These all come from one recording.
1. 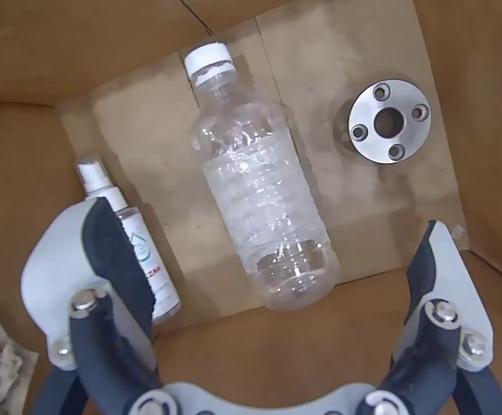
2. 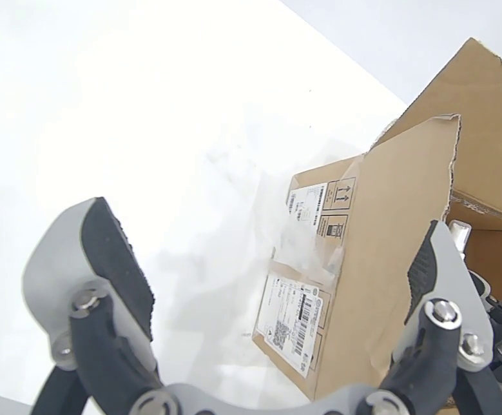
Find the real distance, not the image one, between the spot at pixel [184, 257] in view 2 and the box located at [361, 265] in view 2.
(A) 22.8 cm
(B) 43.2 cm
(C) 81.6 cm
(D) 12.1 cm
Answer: A
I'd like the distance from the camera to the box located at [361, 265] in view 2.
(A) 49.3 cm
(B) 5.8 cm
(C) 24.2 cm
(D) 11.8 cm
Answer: C
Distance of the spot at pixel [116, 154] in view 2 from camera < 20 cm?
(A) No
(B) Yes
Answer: A
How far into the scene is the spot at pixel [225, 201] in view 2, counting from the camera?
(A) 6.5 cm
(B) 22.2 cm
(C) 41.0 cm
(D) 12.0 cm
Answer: C
